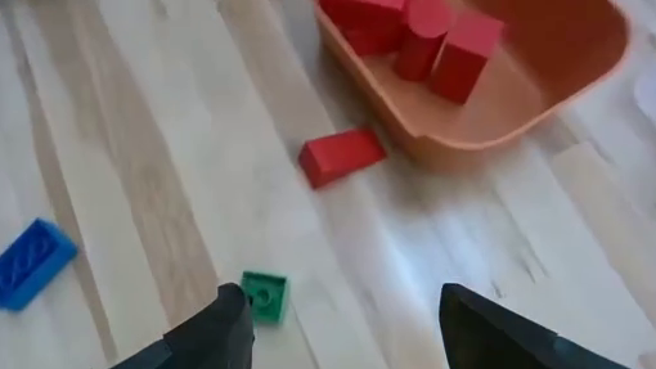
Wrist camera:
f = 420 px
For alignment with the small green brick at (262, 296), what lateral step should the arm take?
Left: 1.6 inches.
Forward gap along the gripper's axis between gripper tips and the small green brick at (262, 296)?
Around 6.6 inches.
